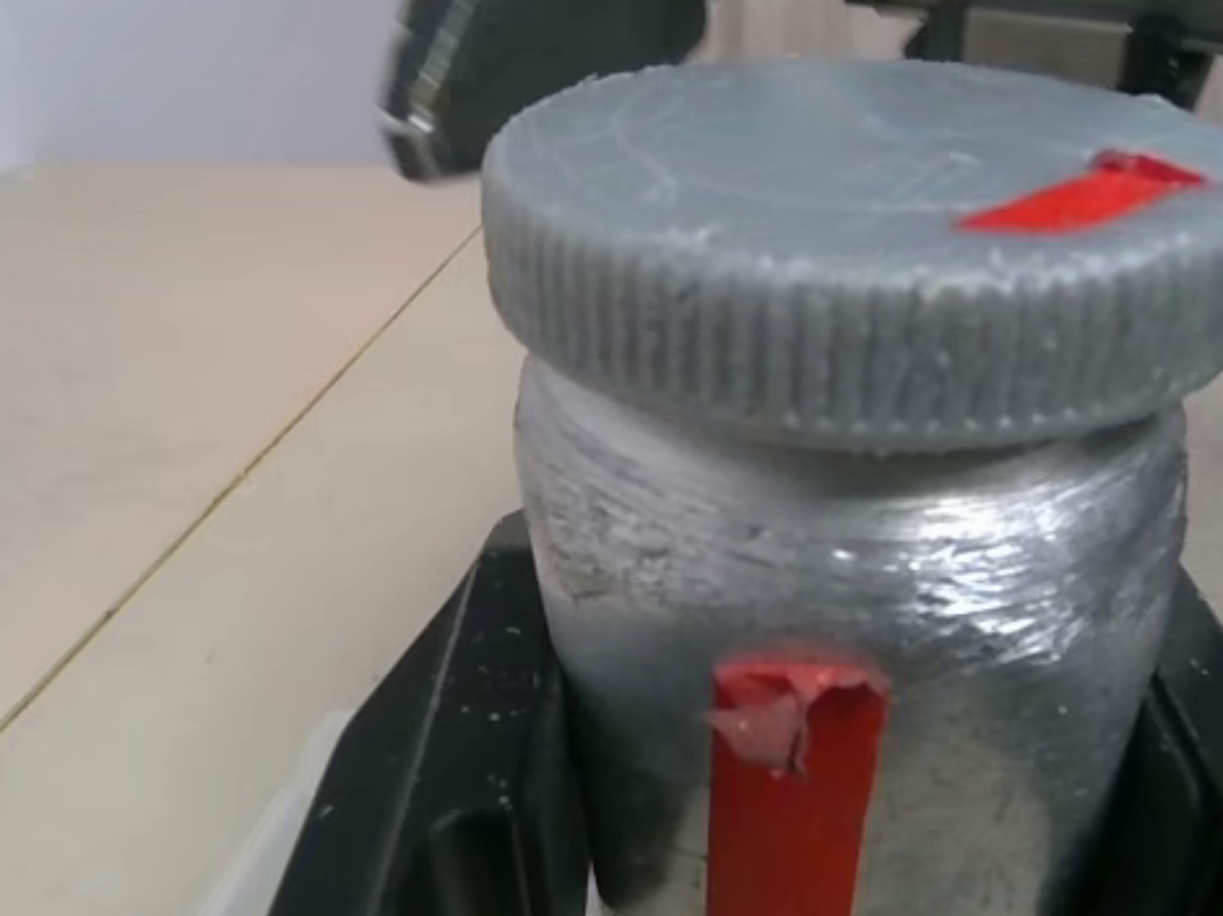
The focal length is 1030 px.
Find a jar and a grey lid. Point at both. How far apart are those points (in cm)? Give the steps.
Jar: at (945, 532), depth: about 5.4 cm
Grey lid: at (732, 227), depth: about 5.2 cm
Gap across the image: about 1.9 cm
Depth gap = 5.4 - 5.2 = 0.2 cm
Straight-line distance = sqrt(gap across the image^2 + depth gap^2) = sqrt(1.9^2 + 0.2^2) = 1.9 cm
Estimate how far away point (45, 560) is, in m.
0.333
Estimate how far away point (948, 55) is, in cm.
10.8
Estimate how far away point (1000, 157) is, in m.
0.061
